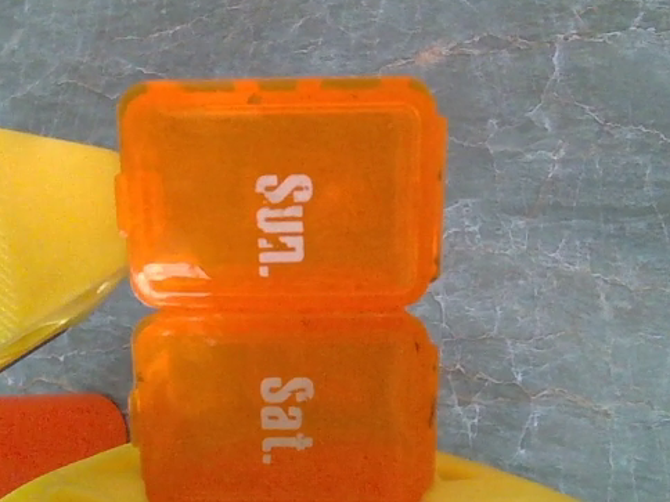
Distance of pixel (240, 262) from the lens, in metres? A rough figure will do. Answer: 0.07 m
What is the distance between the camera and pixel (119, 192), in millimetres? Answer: 67 mm
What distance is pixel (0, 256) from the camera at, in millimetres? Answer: 73 mm
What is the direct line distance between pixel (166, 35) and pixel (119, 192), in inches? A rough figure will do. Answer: 13 in
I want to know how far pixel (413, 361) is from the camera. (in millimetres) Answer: 70 mm
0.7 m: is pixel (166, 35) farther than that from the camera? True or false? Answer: false
